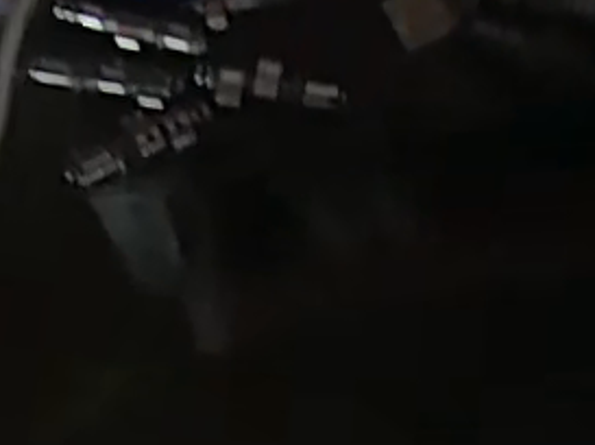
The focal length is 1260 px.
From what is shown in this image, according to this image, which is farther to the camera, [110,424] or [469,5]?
[110,424]

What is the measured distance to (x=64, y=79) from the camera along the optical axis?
57.4 centimetres

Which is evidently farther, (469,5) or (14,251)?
(14,251)

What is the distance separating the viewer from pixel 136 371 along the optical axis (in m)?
1.075

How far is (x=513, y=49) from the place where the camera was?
59.1cm

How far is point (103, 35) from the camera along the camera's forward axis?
59.2cm

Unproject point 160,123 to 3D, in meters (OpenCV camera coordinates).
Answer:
(-0.064, -0.046, 0.584)

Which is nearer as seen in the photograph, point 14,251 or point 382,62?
point 382,62

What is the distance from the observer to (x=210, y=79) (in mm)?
600

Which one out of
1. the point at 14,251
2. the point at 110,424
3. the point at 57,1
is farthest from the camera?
the point at 110,424

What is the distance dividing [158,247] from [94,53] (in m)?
0.167

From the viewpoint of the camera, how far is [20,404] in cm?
108.3

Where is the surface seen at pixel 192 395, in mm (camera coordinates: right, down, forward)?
(-91, 150, 1097)

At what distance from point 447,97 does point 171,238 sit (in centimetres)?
19.6

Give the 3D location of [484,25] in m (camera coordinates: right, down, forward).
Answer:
(0.088, -0.093, 0.592)

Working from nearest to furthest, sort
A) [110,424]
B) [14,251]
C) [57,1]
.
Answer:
[57,1] → [14,251] → [110,424]

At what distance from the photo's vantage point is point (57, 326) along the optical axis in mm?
1043

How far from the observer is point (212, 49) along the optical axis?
604 mm

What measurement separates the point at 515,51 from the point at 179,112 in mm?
160

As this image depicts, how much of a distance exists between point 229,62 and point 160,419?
57.0 centimetres

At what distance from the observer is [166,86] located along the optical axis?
0.594m

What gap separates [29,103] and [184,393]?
0.546 meters

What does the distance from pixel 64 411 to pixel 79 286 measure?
0.444 feet
